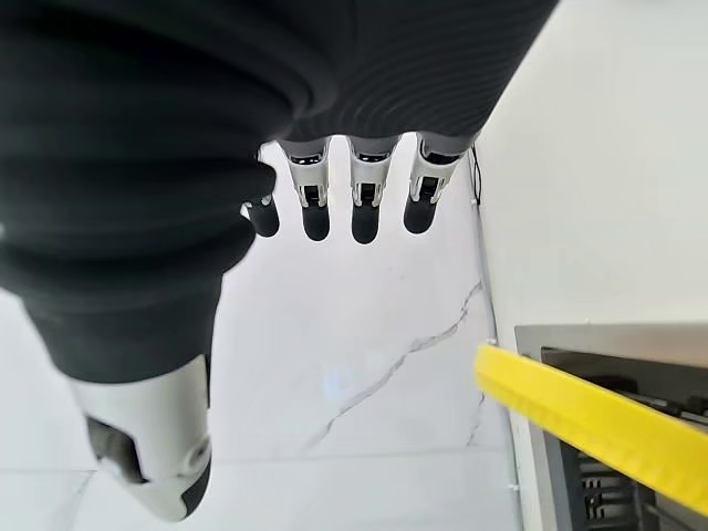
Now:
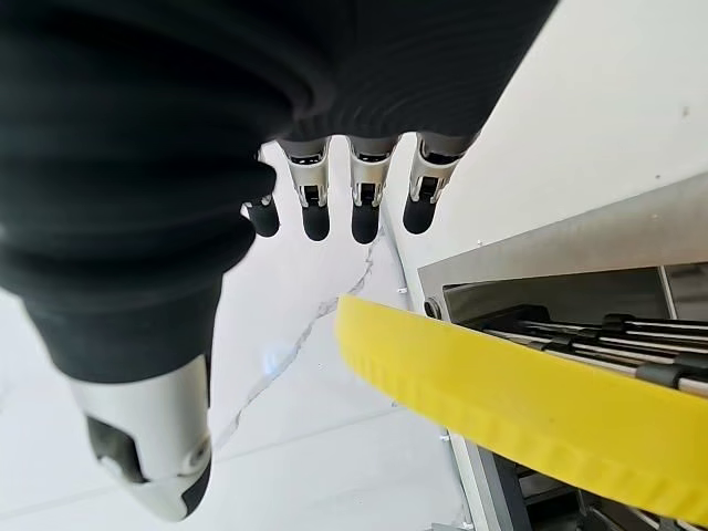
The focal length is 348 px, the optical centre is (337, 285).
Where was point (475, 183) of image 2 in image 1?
[585, 266]
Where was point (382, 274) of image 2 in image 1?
[476, 324]
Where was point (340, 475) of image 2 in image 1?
[409, 499]
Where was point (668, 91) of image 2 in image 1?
out of view
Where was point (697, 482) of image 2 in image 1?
out of view
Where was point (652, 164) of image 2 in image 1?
out of view
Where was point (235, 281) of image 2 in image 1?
[344, 308]
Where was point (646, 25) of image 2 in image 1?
out of view
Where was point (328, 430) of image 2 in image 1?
[404, 455]
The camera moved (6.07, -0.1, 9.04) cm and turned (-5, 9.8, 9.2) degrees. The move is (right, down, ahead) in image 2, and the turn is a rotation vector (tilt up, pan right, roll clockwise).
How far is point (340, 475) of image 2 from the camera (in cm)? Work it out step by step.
In image 1: (409, 499)
Lens distortion: small
Corrected for the turn = (409, 499) rotated by (5, -9.8, -9.2) degrees = (375, 446)
Parallax in x = 375 − 340 = 35 px
Pixels from centre = 375 − 337 = 38 px
Depth = (focal length × move right − pixels from centre × move ahead) / parallax = (348 × 6.07 − 38 × 9.04) / 35 = (2112.36 − 343.52) / 35 = 1768.84 / 35 = 50.5 cm
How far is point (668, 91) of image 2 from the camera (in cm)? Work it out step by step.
In image 1: out of view, so can't triangulate
Depth ≈ 11.6 cm
